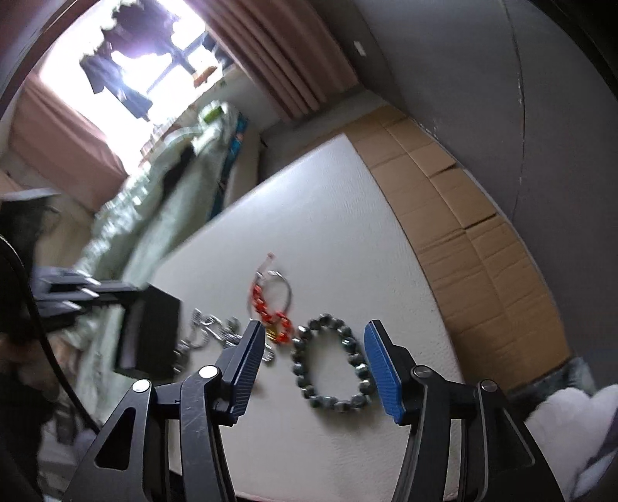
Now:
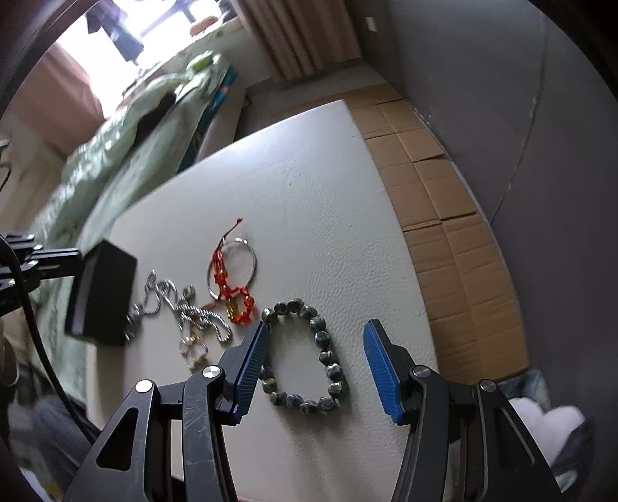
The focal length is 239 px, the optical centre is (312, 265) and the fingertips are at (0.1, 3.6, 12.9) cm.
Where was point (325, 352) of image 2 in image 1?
[352, 355]
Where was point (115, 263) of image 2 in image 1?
[160, 305]
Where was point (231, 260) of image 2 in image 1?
[269, 291]
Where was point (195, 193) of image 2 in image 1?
[228, 237]
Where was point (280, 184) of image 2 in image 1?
[303, 218]
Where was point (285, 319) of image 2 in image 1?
[319, 333]
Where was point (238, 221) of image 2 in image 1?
[269, 256]
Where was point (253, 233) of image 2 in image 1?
[284, 265]
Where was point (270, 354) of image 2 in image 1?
[308, 364]
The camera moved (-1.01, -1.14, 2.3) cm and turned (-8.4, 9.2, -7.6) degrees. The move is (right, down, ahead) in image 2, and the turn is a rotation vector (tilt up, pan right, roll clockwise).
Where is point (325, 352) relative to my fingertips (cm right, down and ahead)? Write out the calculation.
In image 1: (352, 355)
Lens distortion: small
With the camera's turn undone = (352, 355) rotated by (8.4, -9.2, 7.6) degrees = (303, 318)
Shift in y = 318 - 352 = -34 px
Pixels from centre = 318 - 265 = 53 px
Depth = (focal length × move down - pixels from centre × move ahead) / shift = (239 × (-1.14) - 53 × 2.3) / (-34) = (-272.46 - 121.9) / (-34) = -394.36 / (-34) = 11.6 cm
Right of the camera ≈ 0.7 cm
Down from the camera ≈ 4.4 cm
Offset = (right, down, depth) - fingertips = (0.7, 4.4, 11.6) - (0.1, 3.6, 12.9) = (0.6, 0.8, -1.3) cm
If I closed now, would that point be between the fingertips? yes
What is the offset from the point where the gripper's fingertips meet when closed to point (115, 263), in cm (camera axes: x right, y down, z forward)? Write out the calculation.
In image 1: (160, 305)
Lens distortion: too large to triangulate
Estimated depth ≈ 20.8 cm
Right of the camera ≈ -22.9 cm
Down from the camera ≈ -0.3 cm
Offset = (right, down, depth) - fingertips = (-22.9, -0.3, 20.8) - (0.1, 3.6, 12.9) = (-23.0, -3.9, 7.9) cm
If I closed now, would that point be between the fingertips? no
